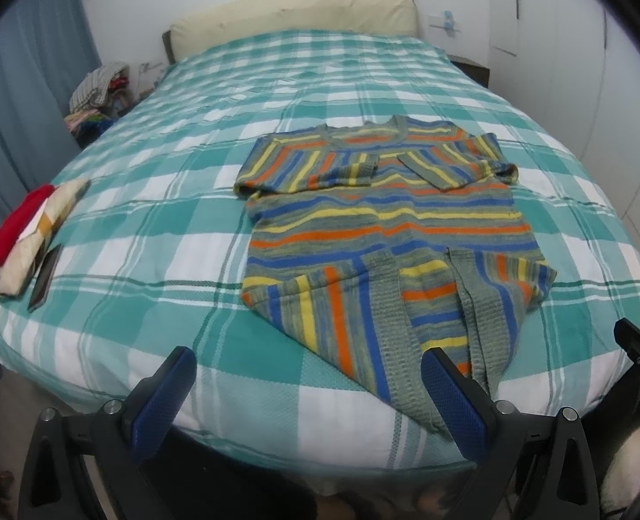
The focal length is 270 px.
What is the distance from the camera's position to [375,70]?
2.772 feet

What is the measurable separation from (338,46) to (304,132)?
113.8 cm

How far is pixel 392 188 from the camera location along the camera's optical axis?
32.1 centimetres

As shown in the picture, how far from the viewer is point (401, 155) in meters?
0.39

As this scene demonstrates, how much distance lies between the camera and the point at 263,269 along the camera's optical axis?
0.860 feet

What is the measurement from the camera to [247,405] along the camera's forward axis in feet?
0.62

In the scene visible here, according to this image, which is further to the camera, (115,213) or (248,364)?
(115,213)

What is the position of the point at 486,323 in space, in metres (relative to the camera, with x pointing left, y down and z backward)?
(-0.140, 0.051, -0.189)

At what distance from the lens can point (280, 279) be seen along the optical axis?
0.827 feet

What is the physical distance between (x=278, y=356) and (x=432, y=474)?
18.0cm

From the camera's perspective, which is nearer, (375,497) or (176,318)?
(176,318)

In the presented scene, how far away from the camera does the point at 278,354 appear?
20.8 cm

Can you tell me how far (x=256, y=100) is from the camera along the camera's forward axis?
2.182ft

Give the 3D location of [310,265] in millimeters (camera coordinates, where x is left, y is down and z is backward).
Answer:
(9, 5, -260)

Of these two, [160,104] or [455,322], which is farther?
[160,104]

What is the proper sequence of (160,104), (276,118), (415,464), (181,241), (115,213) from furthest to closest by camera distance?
(160,104), (276,118), (115,213), (181,241), (415,464)

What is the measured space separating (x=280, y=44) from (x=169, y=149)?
117.1 cm

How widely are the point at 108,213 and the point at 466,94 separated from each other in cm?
94.5

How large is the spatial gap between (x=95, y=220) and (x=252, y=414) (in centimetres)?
48.1

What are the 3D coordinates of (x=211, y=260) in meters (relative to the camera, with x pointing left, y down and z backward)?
(0.121, 0.000, -0.285)

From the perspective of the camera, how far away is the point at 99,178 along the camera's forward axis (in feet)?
1.71

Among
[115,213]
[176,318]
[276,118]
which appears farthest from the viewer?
[276,118]

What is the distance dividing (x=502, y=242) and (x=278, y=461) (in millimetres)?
324
